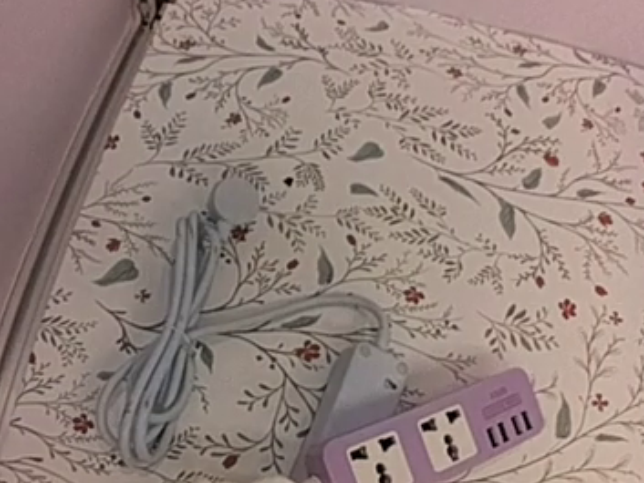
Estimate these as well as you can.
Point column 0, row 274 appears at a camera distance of 419 millimetres.
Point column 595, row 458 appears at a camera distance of 409 millimetres.
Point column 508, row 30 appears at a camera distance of 633 millimetres.
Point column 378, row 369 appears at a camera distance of 395 millimetres.
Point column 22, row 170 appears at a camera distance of 437 millimetres.
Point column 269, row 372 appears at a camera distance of 419 millimetres.
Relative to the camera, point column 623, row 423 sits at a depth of 424 millimetres.
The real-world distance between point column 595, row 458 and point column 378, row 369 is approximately 182 millimetres.
